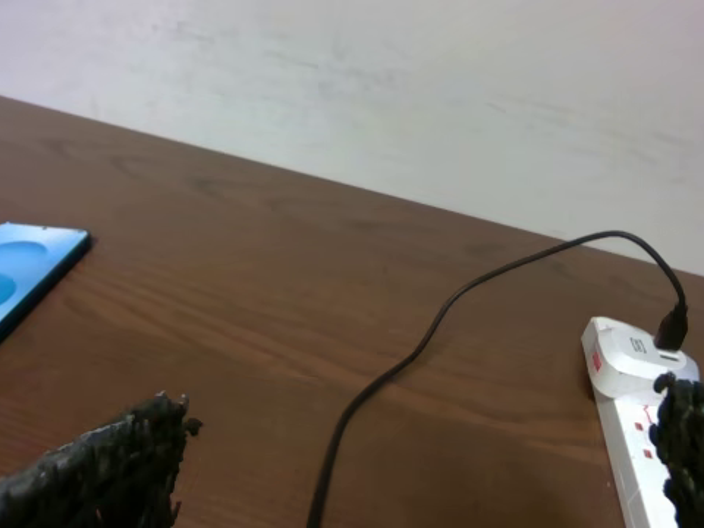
Looking at the image, is the white adapter seen at x=625, y=361 situated on the gripper's left or right?
Right.

The black plug: left or right of the hand?
Right.

Forward gap along the approach axis between gripper tips and the black plug?
~21.1 centimetres.

if the hand moves 40 centimetres straight ahead, does it still fall short of the white adapter seen at x=625, y=361
Answer yes or no.
No.

